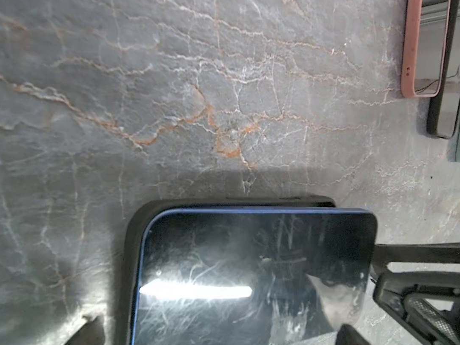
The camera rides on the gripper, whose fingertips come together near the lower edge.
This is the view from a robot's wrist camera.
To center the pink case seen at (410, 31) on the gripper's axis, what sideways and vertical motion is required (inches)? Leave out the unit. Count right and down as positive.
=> (6.7, -3.1)
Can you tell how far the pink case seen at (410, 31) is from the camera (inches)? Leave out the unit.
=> 9.8
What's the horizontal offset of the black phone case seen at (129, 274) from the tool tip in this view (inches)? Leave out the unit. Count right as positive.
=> -1.4
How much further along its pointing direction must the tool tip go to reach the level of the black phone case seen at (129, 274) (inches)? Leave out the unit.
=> 0.9
